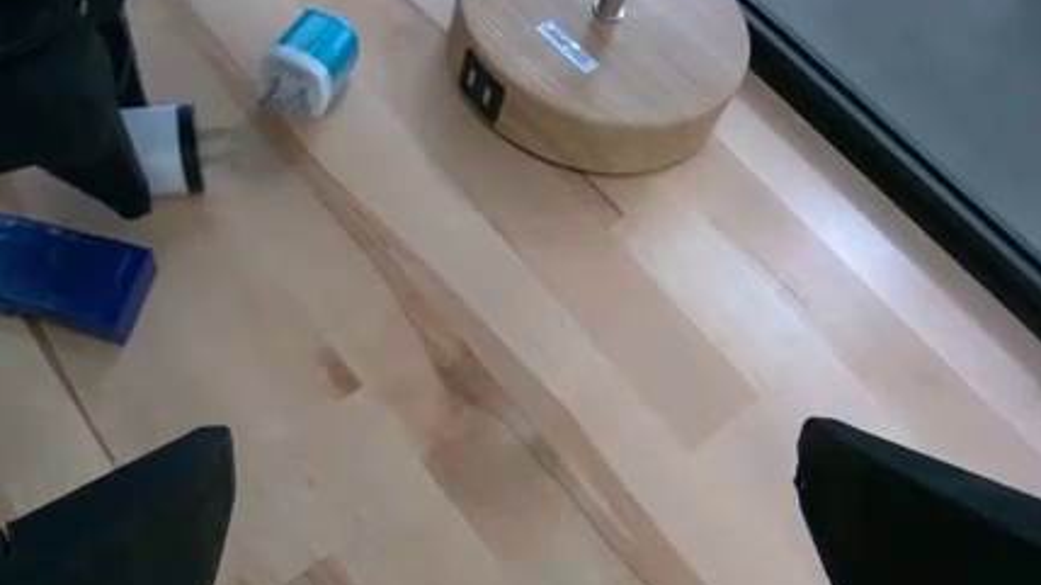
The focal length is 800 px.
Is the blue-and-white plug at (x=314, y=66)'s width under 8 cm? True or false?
true

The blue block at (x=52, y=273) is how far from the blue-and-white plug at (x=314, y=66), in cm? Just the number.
13.1

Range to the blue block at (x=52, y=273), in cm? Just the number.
27.9

